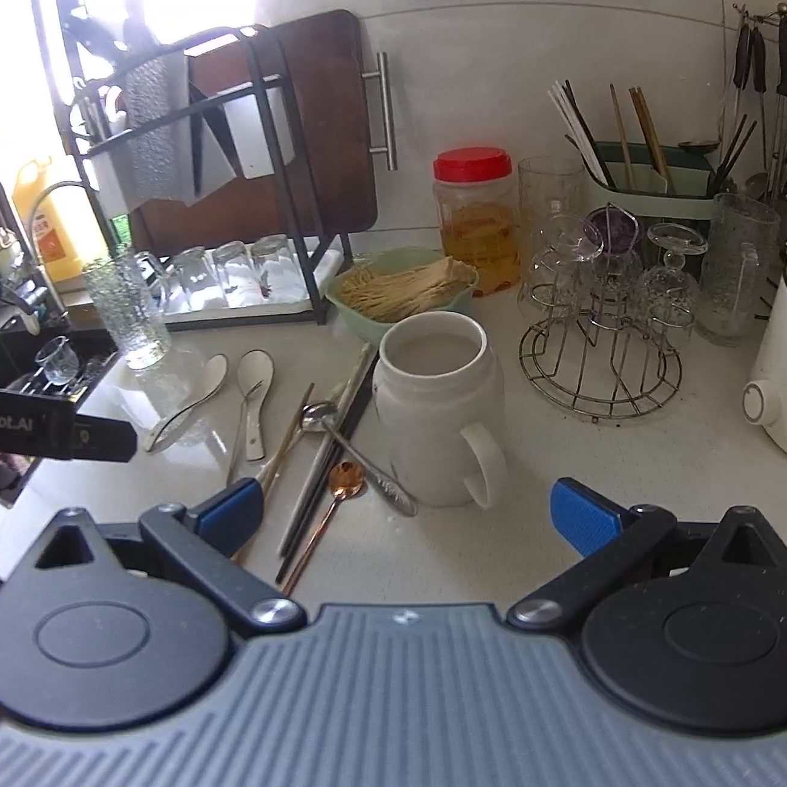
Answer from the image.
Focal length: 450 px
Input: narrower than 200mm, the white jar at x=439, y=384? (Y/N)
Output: Y
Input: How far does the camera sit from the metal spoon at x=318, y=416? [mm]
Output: 412mm
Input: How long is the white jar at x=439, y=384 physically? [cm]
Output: 14.1cm
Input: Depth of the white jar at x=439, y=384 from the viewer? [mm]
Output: 258mm
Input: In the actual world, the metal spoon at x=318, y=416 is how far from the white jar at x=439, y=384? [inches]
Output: 7.4in
